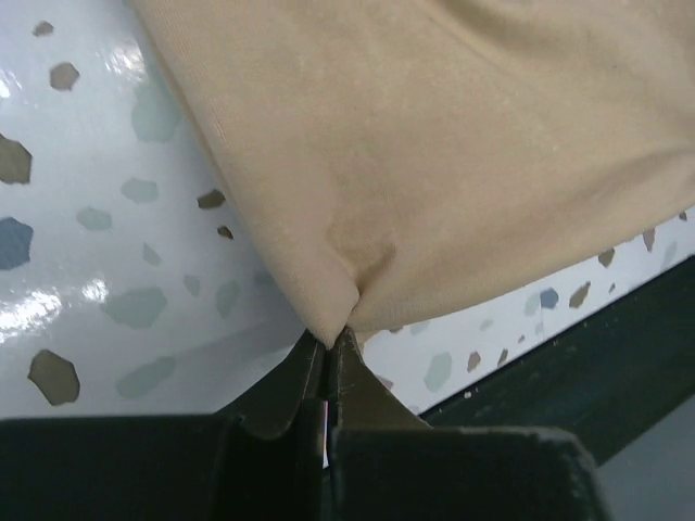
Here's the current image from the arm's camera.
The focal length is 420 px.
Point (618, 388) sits 27 centimeters from the camera.
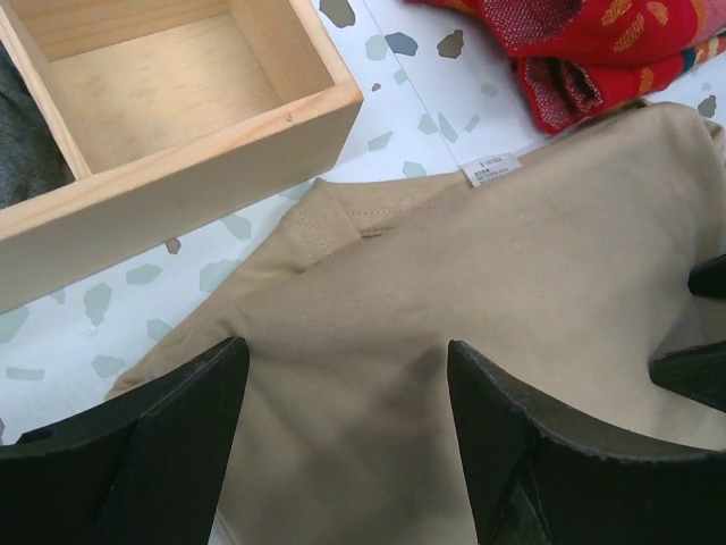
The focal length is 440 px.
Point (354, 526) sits 14 centimeters from the camera.
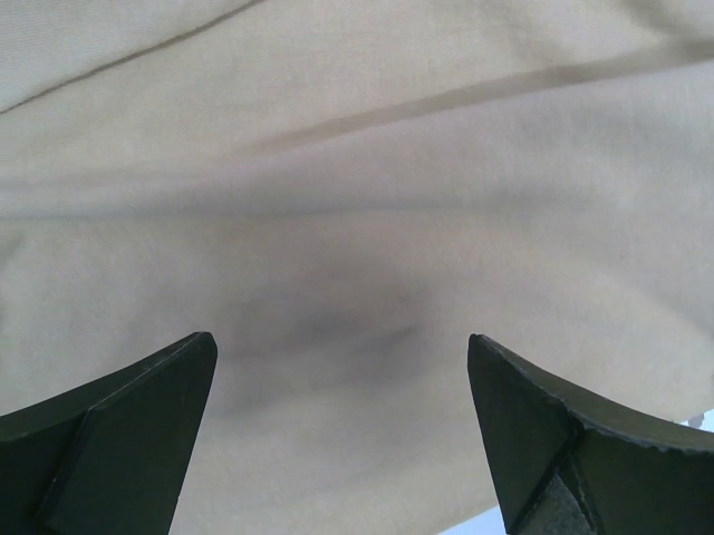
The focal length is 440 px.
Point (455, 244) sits 17 centimeters from the camera.
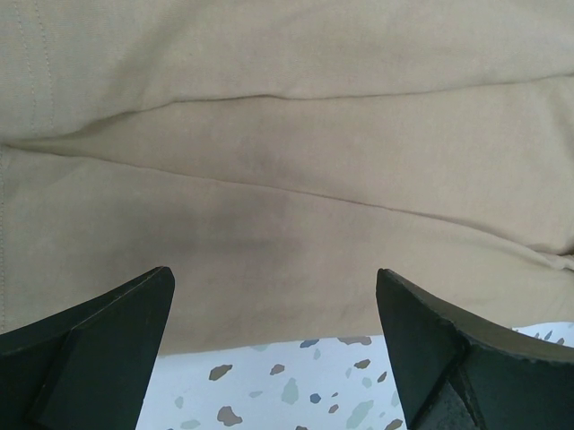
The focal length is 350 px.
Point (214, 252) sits 19 centimeters from the camera.
